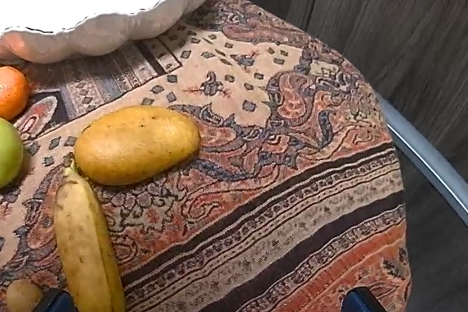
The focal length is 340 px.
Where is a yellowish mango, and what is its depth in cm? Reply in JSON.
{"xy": [130, 144], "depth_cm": 18.9}
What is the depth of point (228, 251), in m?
0.193
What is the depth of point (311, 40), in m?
0.318
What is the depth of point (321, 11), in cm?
35.5
